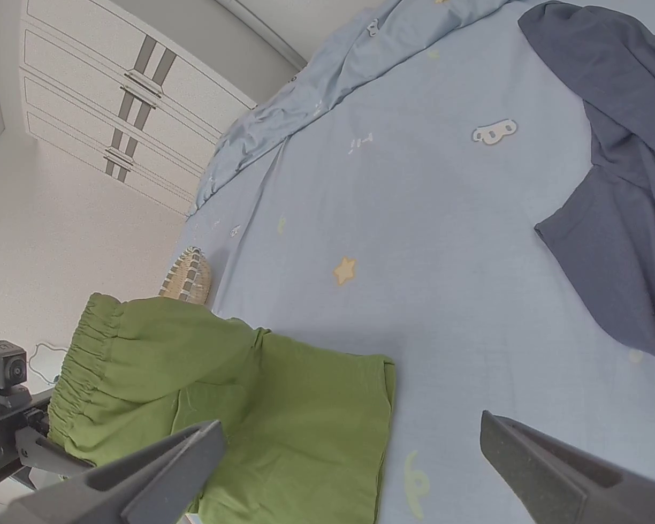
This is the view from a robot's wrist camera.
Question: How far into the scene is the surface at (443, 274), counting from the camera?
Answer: approx. 9.5 in

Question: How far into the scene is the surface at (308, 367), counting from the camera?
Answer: approx. 10.5 in

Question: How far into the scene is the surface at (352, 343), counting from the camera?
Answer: approx. 11.0 in

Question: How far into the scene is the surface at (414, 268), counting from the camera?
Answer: approx. 10.5 in

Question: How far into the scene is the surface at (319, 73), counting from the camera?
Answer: approx. 26.1 in

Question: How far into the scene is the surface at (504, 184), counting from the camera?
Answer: approx. 9.2 in

